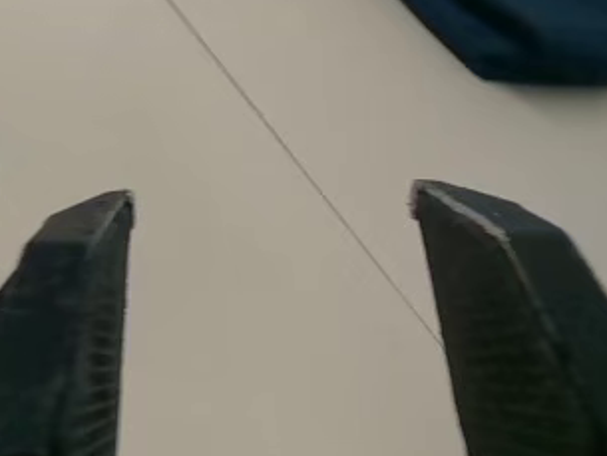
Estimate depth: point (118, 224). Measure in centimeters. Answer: around 11 cm
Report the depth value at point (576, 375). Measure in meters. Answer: around 0.07 m
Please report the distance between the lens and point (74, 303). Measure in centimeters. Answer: around 7 cm
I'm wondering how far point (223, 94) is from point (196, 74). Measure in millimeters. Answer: around 21 mm
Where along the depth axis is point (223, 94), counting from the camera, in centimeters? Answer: around 44 cm
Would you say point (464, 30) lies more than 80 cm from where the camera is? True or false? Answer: false
